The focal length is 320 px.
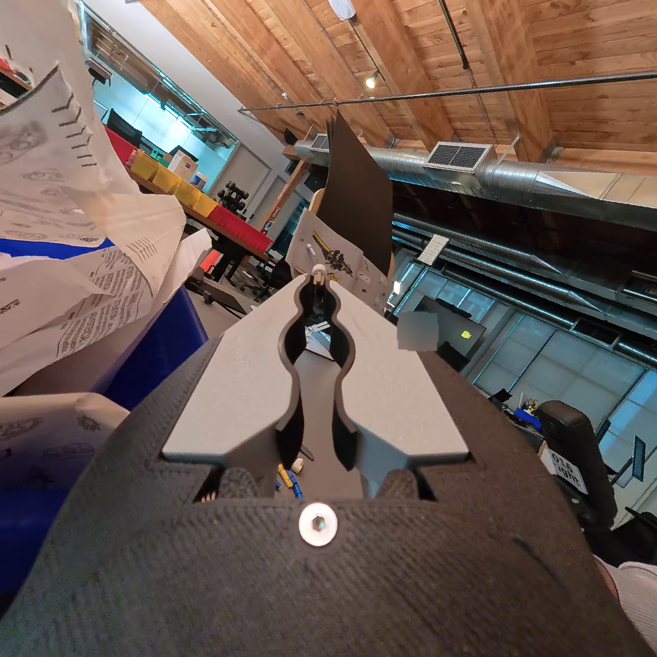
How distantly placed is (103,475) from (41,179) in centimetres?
10.1

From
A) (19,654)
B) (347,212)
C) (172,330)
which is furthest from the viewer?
(347,212)

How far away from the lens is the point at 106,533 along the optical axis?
54 mm

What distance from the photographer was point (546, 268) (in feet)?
15.82

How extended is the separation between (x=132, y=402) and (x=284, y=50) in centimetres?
624.6

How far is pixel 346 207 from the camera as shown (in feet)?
2.37

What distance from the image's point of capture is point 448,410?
7.5cm

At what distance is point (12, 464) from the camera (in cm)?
11.8

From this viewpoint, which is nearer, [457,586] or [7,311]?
[457,586]

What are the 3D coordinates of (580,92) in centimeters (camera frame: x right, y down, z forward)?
(220.2, -208.5, 268.5)

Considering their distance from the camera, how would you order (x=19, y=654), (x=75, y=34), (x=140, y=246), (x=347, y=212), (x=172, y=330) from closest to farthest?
(x=19, y=654) → (x=75, y=34) → (x=140, y=246) → (x=172, y=330) → (x=347, y=212)

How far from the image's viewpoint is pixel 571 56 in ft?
8.02

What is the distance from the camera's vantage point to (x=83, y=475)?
62 millimetres

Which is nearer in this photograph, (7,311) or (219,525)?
(219,525)

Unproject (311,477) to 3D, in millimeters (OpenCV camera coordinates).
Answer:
(-18, 138, 307)

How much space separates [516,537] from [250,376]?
0.06 m

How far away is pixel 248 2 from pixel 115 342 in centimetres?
611.9

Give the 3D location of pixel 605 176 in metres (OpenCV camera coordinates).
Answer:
(2.234, -1.248, 2.534)

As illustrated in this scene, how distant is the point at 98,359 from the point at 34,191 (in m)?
0.07

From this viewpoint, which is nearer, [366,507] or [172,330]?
[366,507]

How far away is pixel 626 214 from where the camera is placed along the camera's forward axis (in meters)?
2.50

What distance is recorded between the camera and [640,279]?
13.299 feet

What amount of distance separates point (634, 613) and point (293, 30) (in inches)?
204.93
